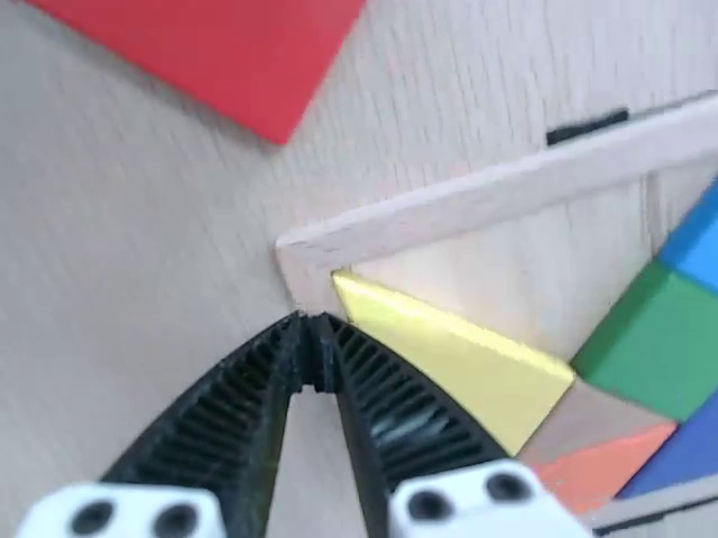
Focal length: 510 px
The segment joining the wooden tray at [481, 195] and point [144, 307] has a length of 86mm.
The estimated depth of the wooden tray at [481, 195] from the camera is 119mm.
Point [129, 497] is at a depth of 73mm.
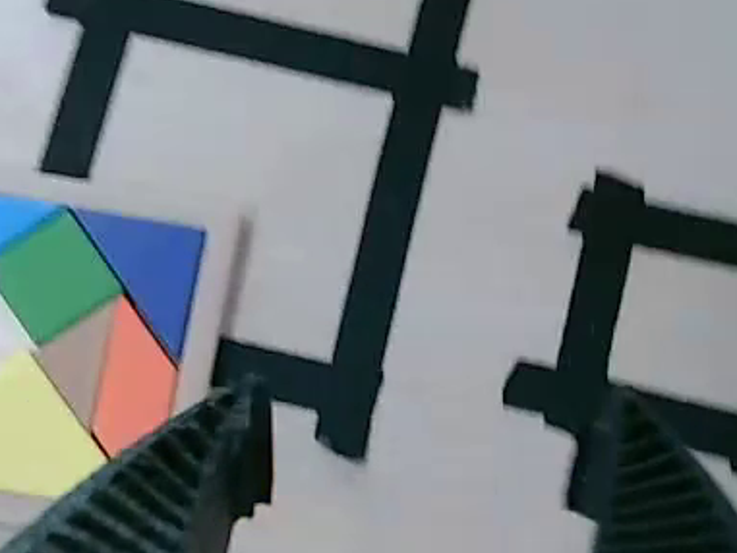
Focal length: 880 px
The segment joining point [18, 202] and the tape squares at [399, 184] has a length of 132mm.
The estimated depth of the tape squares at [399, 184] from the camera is 312mm.
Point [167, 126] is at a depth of 303mm.
